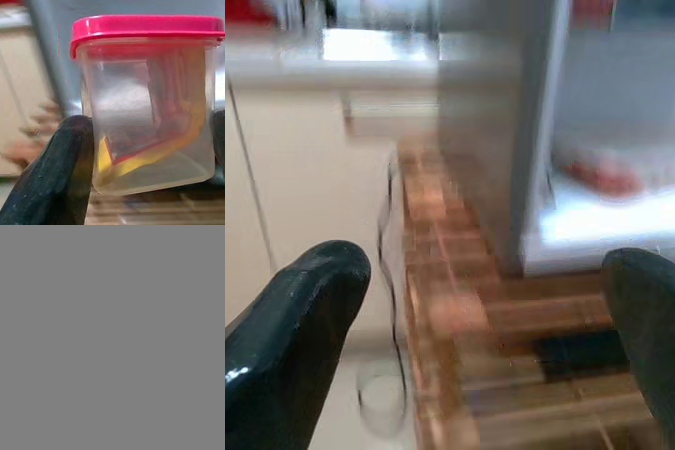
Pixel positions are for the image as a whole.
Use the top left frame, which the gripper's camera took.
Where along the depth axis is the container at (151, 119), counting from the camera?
Approximately 10.4 centimeters.
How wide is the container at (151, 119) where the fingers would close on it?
Approximately 5.7 centimeters.
